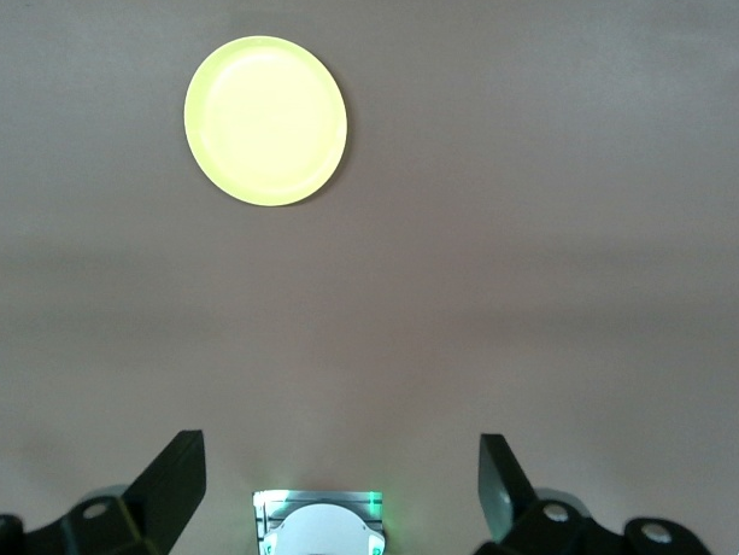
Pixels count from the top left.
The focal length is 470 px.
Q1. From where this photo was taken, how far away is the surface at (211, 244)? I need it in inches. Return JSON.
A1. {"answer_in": 23.4}

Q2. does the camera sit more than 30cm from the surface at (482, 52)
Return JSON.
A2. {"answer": true}

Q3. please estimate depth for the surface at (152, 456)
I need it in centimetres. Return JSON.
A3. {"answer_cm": 69.2}

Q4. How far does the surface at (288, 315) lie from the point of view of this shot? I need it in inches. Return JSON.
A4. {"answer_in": 24.4}

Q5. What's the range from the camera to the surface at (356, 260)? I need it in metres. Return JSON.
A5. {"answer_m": 0.595}

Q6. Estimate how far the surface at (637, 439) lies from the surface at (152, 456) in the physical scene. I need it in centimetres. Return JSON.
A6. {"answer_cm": 71.2}

